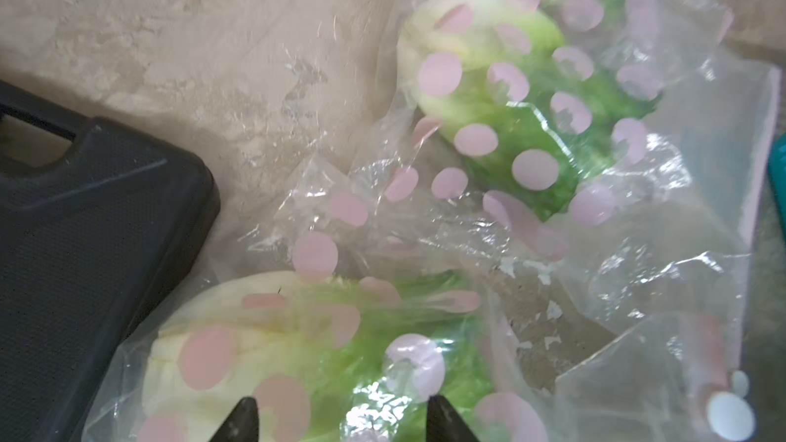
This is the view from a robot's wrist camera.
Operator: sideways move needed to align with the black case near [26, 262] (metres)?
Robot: Left: 0.152 m
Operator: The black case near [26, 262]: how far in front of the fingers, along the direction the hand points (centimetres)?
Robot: 7.2 cm
